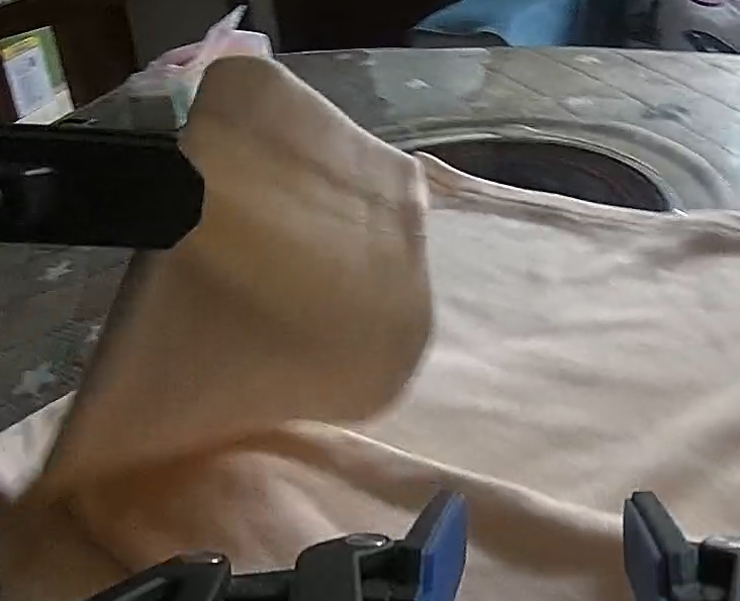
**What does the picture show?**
A black gripper on the left lifts part of a pale peach cloth off a patterned surface, with another gripper's blue-padded jaws at the bottom edge.

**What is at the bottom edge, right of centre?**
It is a pair of dark gripper jaws, one with a blue pad facing inward.

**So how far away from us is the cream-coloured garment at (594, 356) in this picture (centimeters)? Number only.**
27.0

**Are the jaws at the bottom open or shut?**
Open.

